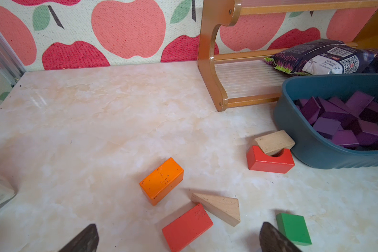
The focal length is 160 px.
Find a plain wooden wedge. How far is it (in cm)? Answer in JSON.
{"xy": [219, 207], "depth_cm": 20.1}
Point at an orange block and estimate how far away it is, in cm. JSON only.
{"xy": [161, 180], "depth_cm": 22.1}
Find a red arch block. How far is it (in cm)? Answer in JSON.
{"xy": [270, 161], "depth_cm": 24.1}
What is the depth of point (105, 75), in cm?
41.7
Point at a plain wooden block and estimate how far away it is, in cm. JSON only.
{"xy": [274, 144], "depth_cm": 25.6}
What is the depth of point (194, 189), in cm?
24.4
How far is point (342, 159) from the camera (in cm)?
21.3
